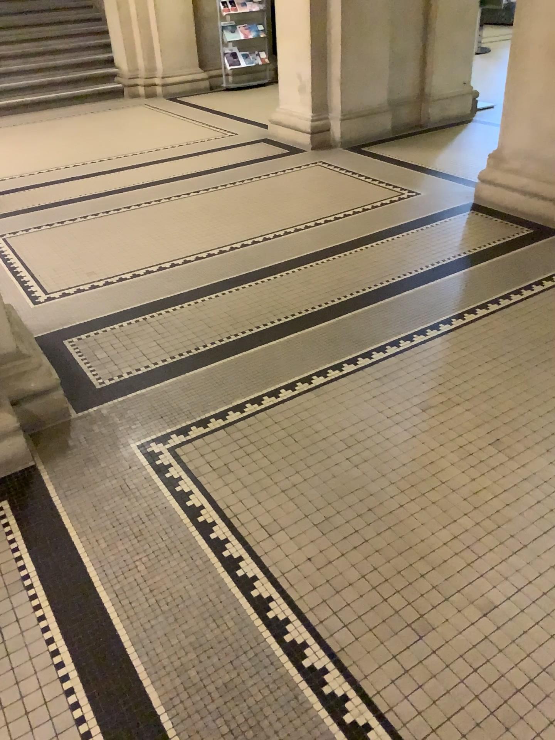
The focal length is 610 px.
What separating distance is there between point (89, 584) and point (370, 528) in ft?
2.66

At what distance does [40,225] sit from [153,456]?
2.75m

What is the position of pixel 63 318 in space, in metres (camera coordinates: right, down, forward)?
(-1.07, -0.22, 3.08)

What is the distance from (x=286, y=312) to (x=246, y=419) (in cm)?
87

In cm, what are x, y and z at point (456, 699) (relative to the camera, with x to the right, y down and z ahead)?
(41, 77, 139)

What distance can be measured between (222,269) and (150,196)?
1561 mm

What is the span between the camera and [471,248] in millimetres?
3557

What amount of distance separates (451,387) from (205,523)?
112 cm

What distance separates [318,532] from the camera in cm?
182

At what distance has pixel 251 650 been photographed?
4.97 ft

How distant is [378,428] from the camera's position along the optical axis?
2.22 m

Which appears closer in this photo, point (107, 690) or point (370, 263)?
point (107, 690)

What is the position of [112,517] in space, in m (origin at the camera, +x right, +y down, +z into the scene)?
(-0.51, 0.48, 1.90)

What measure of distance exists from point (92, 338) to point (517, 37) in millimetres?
3005

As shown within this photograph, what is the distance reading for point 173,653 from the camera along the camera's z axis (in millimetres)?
1510

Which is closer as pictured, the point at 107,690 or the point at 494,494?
the point at 107,690

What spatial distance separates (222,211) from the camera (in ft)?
14.2

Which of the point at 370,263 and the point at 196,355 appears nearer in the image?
the point at 196,355

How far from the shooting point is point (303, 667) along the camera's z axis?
4.81 ft

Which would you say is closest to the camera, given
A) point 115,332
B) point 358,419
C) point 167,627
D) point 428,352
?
point 167,627

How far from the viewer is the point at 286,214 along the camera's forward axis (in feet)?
13.8

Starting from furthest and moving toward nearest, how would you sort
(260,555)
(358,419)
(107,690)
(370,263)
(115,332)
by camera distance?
(370,263) > (115,332) > (358,419) > (260,555) > (107,690)

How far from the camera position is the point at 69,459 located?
2.15m
